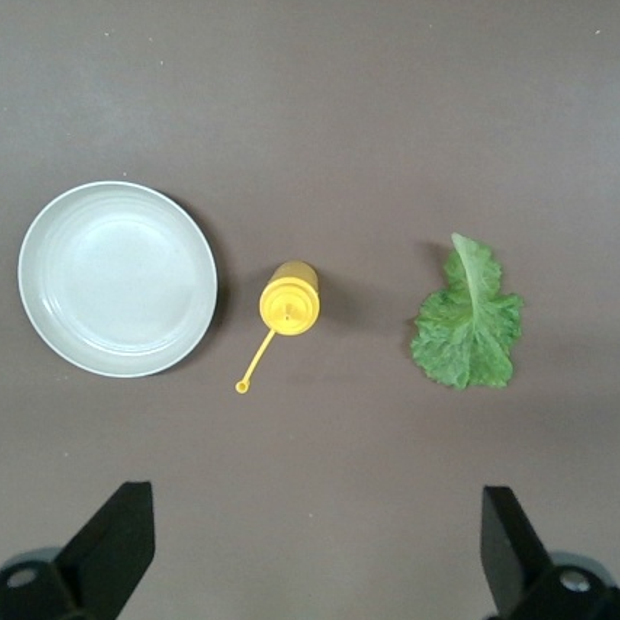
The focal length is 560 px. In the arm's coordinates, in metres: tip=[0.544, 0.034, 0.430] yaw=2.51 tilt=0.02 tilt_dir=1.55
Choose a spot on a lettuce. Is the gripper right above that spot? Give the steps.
Lettuce: at (468, 320)
Spot straight below the gripper: (339, 295)
Gap right in the picture: about 0.132 m
Gap up in the picture: about -0.024 m
Picture right, in the arm's axes = (cos(yaw), sin(yaw)) = (cos(2.51), sin(2.51)) = (-0.807, 0.590)
Picture up, in the arm's axes = (-sin(yaw), cos(yaw)) = (-0.590, -0.807)
Move = gap right * picture right + gap up * picture up = 0.132 * (-0.807, 0.590) + (-0.024) * (-0.590, -0.807) = (-0.092, 0.097) m
New position = tip + move = (0.544, 0.034) + (-0.092, 0.097) = (0.452, 0.131) m
Length of the move = sqrt((-0.092)^2 + 0.097^2) = 0.134 m
Lined up (within 0.02 m)? 0.134 >= 0.02, so no
